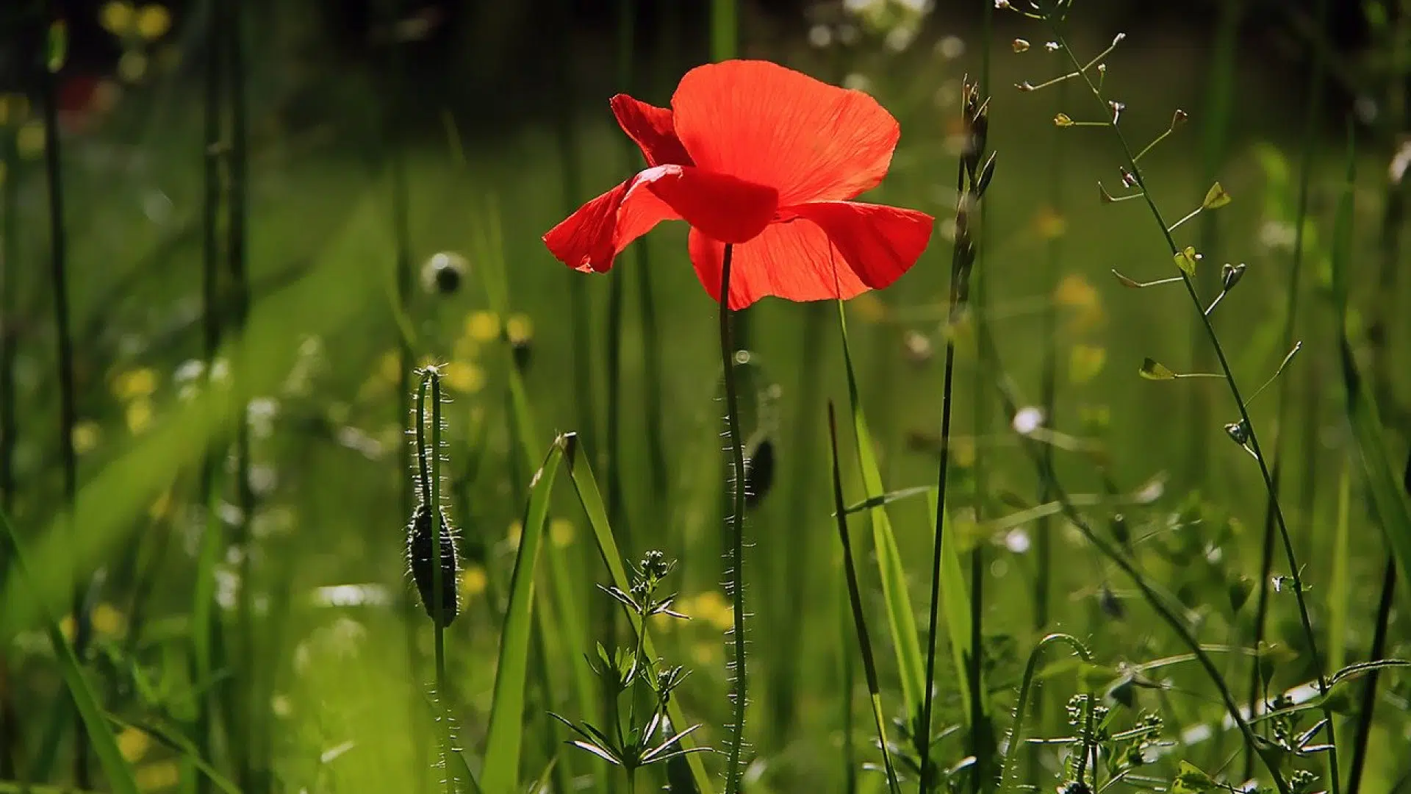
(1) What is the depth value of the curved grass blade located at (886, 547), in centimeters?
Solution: It's roughly 42.9 centimeters from the lens.
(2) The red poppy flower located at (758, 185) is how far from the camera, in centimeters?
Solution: Around 38.8 centimeters.
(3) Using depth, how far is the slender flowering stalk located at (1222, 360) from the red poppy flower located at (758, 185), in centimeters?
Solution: It's about 8.8 centimeters.
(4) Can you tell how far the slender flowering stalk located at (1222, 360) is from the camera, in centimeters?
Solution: I'd say 35.7 centimeters.
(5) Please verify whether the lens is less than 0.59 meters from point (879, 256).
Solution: yes
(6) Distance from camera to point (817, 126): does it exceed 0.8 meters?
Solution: no
